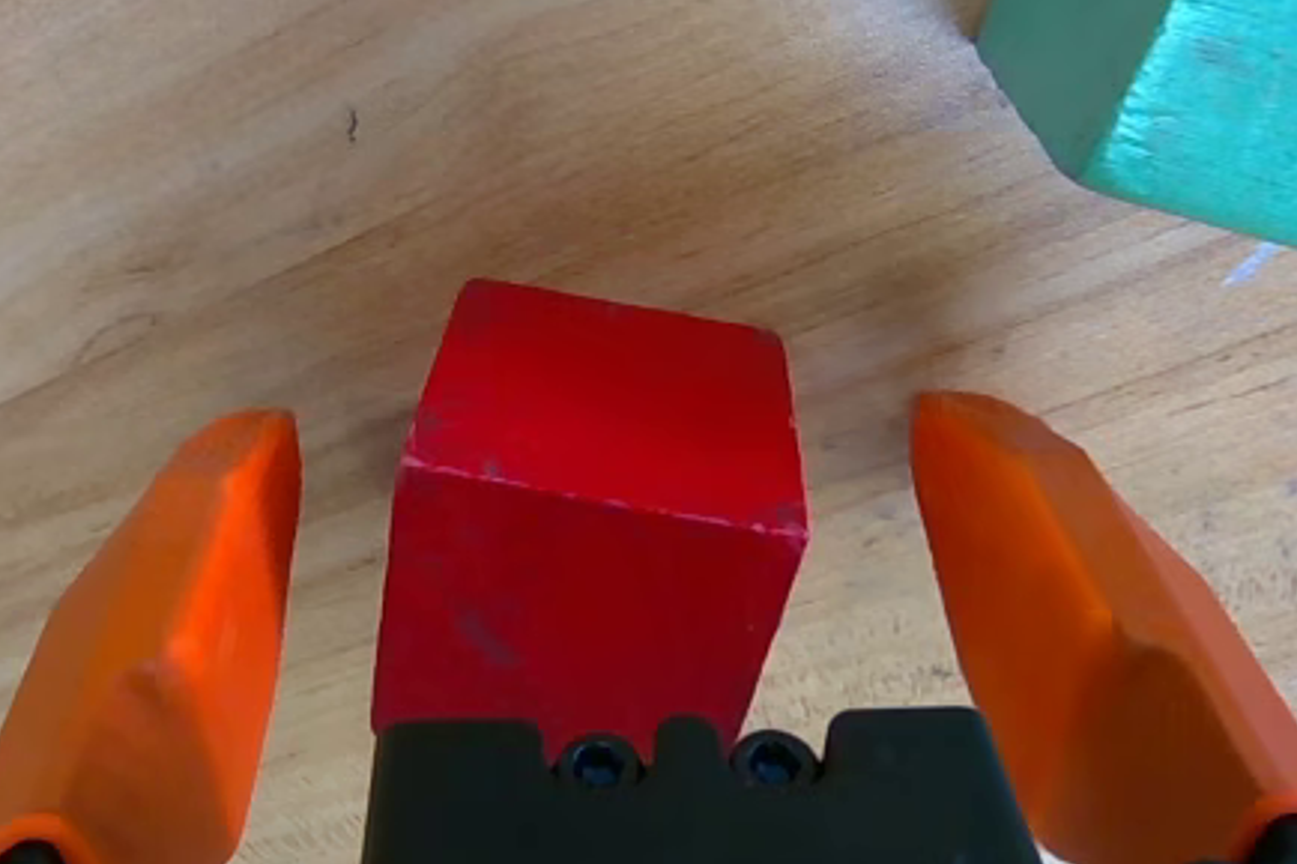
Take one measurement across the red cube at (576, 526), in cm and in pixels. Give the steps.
Actual size ≈ 3.8 cm
Endpoints: (397, 499), (799, 560)
Size in pixels = sqrt((799 - 397)^2 + (560 - 499)^2) = 407 px
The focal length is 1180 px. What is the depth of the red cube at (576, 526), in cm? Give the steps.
Distance from the camera = focal length * actual size / size in pixels = 1180 * 3.8 / 407 = 11.0 cm
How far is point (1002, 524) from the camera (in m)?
0.12
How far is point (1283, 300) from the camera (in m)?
0.14
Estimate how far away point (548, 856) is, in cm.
7.1
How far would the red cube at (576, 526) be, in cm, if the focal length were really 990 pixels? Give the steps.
Distance from the camera = focal length * actual size / size in pixels = 990 * 3.8 / 407 = 9.2 cm
